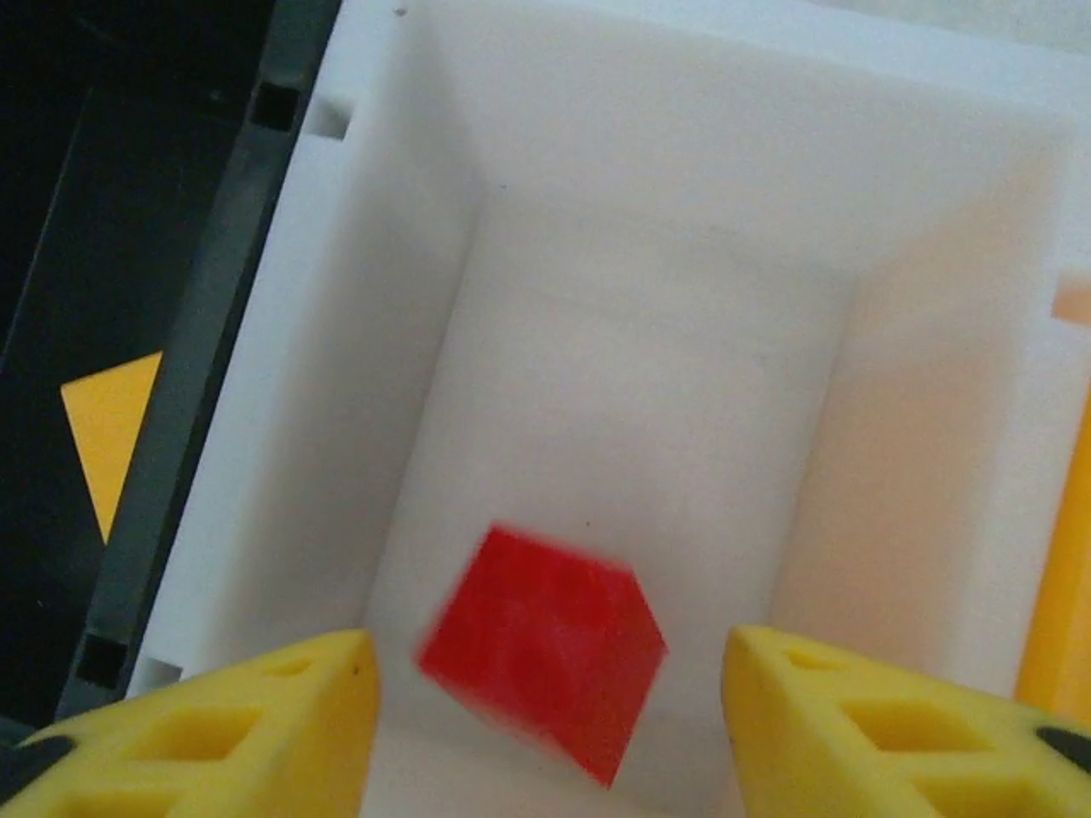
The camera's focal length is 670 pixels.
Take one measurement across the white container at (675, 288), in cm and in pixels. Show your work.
Real span ≈ 11.9 cm
Edge pixels: (238, 344), (1057, 501)
Span in the image = √((1057 - 238)² + (501 - 344)²) = 834 px
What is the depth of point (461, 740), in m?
0.169
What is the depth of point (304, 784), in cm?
6.7
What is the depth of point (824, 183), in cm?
12.8
